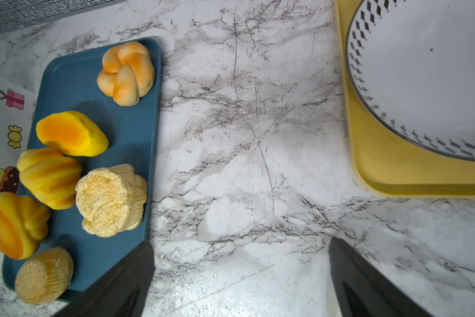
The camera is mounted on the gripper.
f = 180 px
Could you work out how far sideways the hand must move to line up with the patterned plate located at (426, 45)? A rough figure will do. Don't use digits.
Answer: twenty-one centimetres to the right
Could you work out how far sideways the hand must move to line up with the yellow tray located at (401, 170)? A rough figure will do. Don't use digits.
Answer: seventeen centimetres to the right
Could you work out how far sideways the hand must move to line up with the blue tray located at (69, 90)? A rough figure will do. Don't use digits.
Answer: thirty-three centimetres to the left
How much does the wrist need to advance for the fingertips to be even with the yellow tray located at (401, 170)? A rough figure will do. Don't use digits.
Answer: ten centimetres
